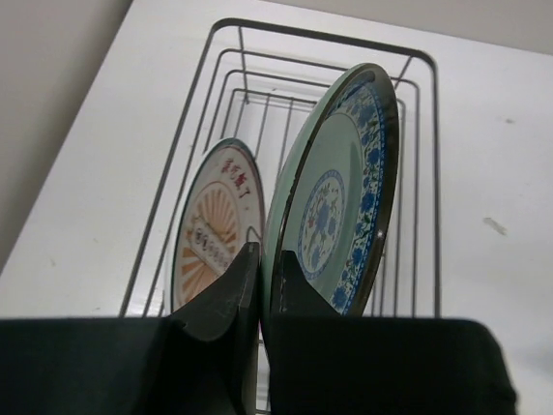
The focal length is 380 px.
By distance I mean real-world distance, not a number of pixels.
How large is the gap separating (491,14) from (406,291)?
1.383 ft

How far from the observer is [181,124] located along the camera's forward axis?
437 millimetres

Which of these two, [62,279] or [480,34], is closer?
[62,279]

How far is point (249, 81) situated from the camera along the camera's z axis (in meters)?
0.525

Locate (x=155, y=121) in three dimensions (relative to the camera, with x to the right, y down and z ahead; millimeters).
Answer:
(-156, -110, 493)

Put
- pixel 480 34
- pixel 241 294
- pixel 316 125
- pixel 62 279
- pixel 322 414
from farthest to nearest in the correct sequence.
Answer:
pixel 480 34
pixel 62 279
pixel 316 125
pixel 241 294
pixel 322 414

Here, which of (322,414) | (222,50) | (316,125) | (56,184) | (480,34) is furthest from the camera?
(480,34)

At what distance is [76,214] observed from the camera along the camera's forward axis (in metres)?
0.438

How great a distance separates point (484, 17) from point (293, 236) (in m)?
0.559

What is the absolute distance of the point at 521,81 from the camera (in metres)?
0.552

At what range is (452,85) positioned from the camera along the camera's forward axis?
21.36 inches

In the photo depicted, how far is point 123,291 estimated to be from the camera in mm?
406

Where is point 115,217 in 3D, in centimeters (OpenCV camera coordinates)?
(-18.4, 1.1, 43.9)

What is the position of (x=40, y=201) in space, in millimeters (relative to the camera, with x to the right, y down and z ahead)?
(-272, -7, 441)

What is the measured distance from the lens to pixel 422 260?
0.436m

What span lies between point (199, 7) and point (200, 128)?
222mm

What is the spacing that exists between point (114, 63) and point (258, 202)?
31.2 centimetres

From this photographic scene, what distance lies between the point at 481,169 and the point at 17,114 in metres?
0.562

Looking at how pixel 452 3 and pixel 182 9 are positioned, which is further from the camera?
pixel 182 9

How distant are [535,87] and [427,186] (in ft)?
0.835

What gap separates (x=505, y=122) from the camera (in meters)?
0.521

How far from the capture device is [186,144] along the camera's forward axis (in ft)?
1.573

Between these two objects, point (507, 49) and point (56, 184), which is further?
point (507, 49)
